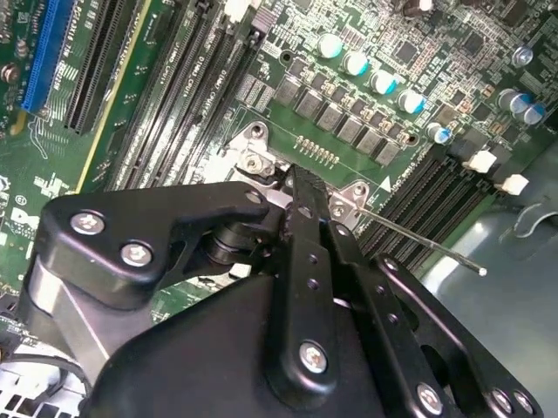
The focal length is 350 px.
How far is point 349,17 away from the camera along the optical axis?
13.4 cm

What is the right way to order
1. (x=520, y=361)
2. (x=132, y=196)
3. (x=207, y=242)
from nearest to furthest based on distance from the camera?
1. (x=132, y=196)
2. (x=207, y=242)
3. (x=520, y=361)

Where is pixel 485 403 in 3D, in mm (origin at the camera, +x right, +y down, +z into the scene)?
(49, 47, 81)

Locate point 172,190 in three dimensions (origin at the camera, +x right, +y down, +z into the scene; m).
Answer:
(-0.029, -0.005, 0.096)

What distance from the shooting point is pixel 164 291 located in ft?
0.643

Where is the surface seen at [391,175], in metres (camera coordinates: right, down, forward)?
(0.054, -0.015, 0.165)

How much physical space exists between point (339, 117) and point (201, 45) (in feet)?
0.206

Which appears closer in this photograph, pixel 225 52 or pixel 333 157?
pixel 225 52

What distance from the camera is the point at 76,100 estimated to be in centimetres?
13.8

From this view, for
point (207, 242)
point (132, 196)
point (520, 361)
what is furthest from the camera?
point (520, 361)

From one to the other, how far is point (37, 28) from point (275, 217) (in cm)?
10.9

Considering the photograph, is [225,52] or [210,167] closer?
[225,52]

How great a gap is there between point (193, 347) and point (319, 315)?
1.10 inches

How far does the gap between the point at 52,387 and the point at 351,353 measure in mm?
260

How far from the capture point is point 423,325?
4.19 inches

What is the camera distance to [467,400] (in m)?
0.086

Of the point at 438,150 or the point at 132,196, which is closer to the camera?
the point at 132,196

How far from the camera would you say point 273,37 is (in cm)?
13.7

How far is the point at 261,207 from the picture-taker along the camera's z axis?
4.48 inches

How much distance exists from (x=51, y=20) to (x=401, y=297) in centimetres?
15.9

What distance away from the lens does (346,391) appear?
0.225ft

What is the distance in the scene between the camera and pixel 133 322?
69mm

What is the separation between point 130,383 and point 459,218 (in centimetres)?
16.9
